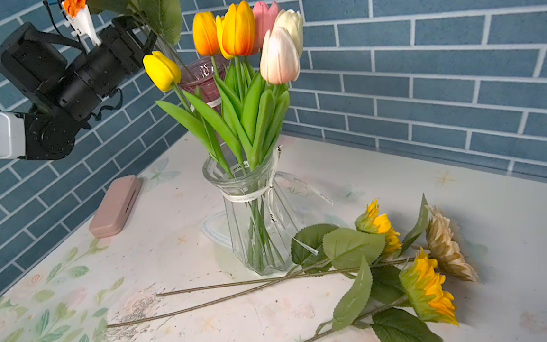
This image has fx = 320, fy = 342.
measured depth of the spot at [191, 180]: 73 centimetres
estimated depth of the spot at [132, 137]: 83 centimetres
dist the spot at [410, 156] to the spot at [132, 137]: 66 centimetres
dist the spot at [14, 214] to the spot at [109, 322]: 37 centimetres
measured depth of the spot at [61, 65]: 42 centimetres
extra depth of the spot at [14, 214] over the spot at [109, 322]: 16 centimetres
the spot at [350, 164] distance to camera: 63 centimetres
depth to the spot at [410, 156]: 63 centimetres
